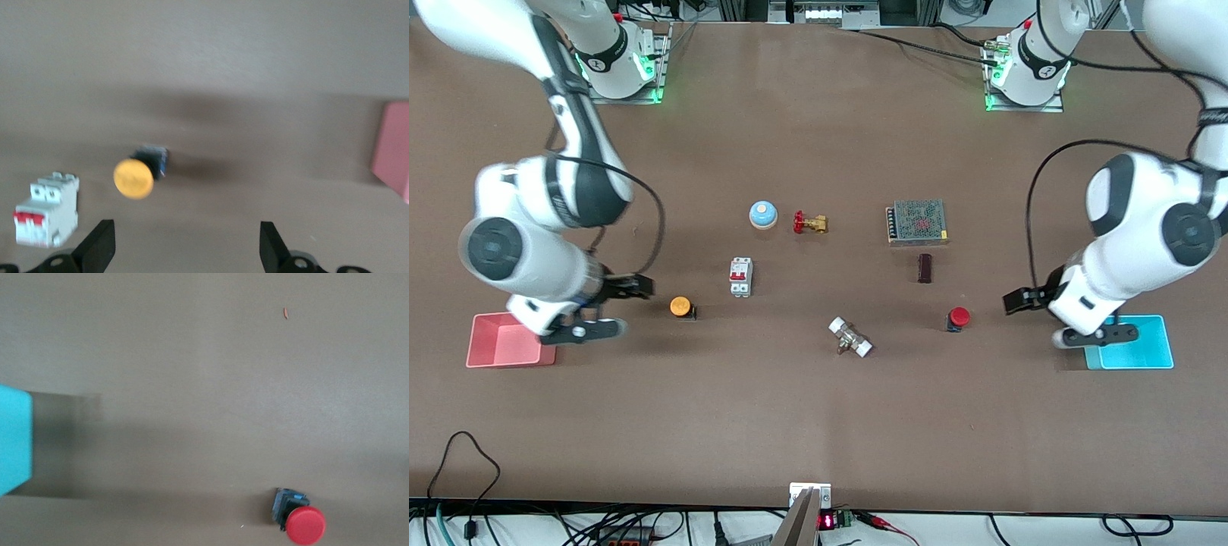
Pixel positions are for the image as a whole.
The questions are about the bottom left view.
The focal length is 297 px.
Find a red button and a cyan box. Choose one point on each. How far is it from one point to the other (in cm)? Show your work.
Red button: at (304, 525), depth ≈ 27.3 cm
Cyan box: at (10, 443), depth ≈ 26.7 cm
Offset in the image plane ≈ 27.9 cm
Depth offset = 27.3 − 26.7 = 0.6 cm
Straight-line distance = √(offset in the image plane² + depth offset²) = √(27.9² + 0.6²) = 27.9 cm
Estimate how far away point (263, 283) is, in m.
0.312
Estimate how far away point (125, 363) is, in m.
0.307
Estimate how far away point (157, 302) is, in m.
0.302
